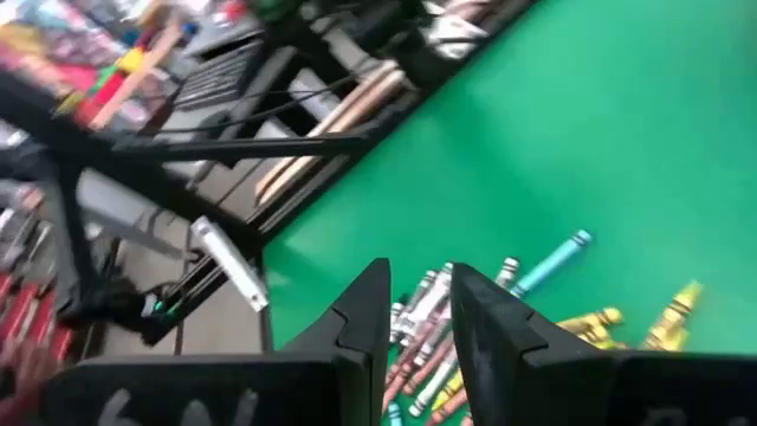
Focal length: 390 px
Question: lateral/vertical alignment correction for the yellow-orange crayon @ column 608, row 317
Answer: 14.5 centimeters right and 10.2 centimeters down

Question: Is the blue crayon @ column 580, row 240 sitting left or right of the fingertips?
Answer: right

Question: Would the hand remain short of the yellow-orange crayon @ column 608, row 317 following a 7.9 centimeters forward move along its axis?
Answer: yes

